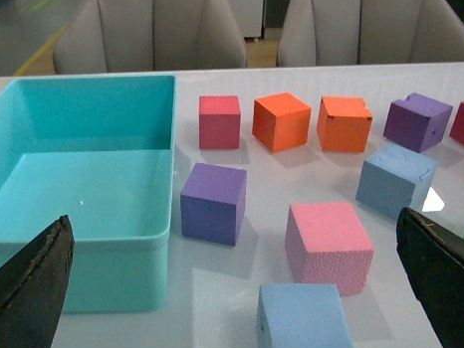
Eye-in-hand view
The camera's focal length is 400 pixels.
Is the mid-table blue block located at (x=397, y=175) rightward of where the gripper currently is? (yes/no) Yes
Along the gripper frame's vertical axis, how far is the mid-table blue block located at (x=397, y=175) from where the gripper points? 0.186 metres down
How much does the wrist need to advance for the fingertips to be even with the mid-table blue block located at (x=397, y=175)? 0.264 metres
